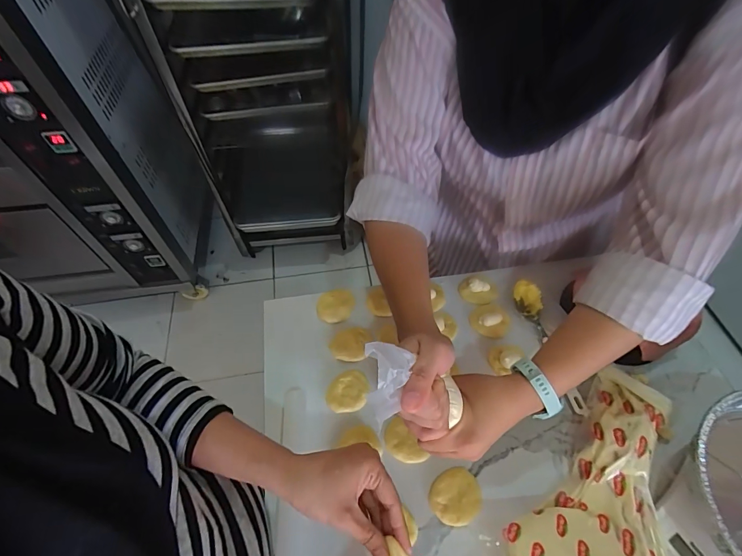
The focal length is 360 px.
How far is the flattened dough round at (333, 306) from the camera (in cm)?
53.1
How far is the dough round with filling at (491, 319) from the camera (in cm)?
51.2
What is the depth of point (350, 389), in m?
0.455
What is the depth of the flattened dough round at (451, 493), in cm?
39.6
